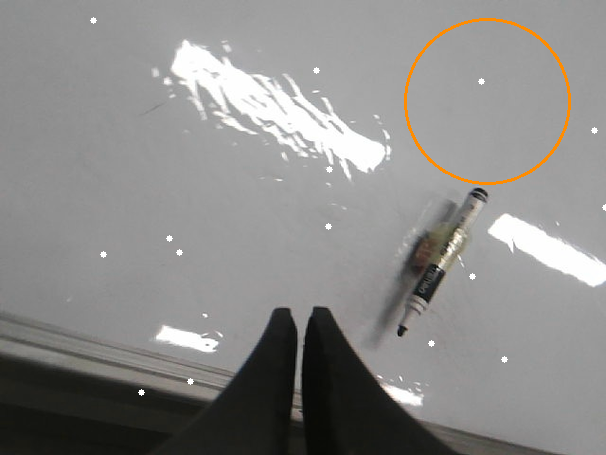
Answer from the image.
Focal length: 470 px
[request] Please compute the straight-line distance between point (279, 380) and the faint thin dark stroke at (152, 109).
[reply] 218 mm
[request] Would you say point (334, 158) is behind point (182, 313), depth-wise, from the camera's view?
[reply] yes
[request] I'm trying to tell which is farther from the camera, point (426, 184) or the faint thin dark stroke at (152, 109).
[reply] That would be point (426, 184).
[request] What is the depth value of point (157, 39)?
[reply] About 269 mm.
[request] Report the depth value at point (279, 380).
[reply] Its depth is about 80 mm.
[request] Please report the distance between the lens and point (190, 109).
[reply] About 275 mm from the camera.
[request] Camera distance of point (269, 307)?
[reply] Maybe 279 mm.
